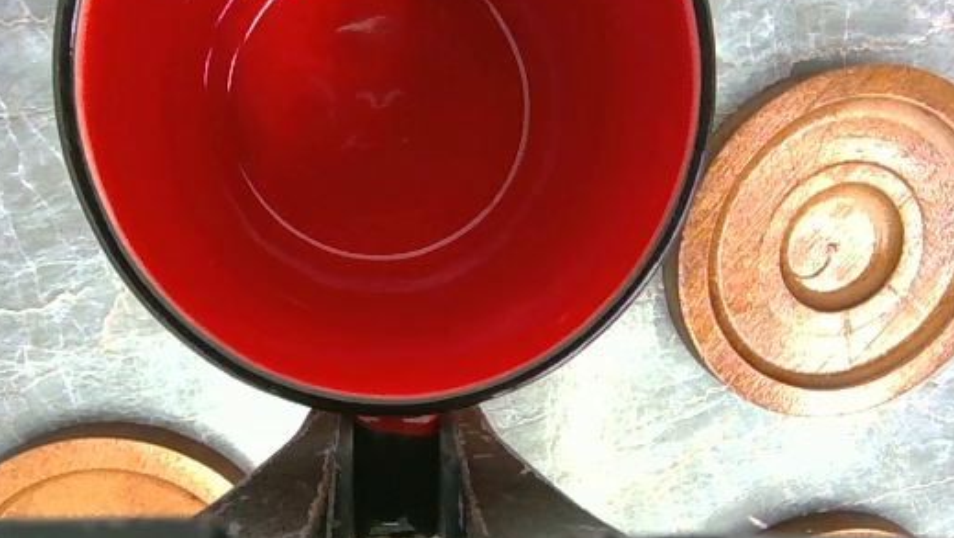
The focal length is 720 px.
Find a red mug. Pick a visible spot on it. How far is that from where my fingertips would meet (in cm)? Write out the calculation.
Where the fingertips would meet: pixel (401, 394), depth ≈ 14.9 cm
Red mug: pixel (386, 105), depth ≈ 14.9 cm
Forward = object depth - fingertip depth = 14.9 - 14.9 = 0.0 cm
Right of the fingertips ≈ -0.3 cm
Down from the fingertips ≈ -6.0 cm
Distance = sqrt(forward^2 + right^2 + down^2) = sqrt(0.0^2 + (-0.3)^2 + (-6.0)^2) = 6.0 cm
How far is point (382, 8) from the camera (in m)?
0.14
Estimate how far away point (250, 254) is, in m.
0.13
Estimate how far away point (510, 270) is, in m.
0.13
